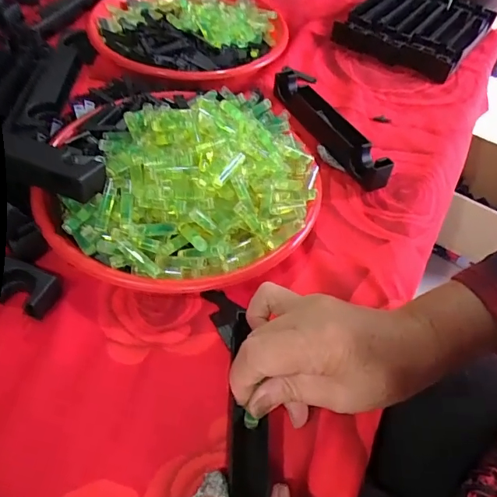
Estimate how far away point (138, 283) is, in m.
0.383
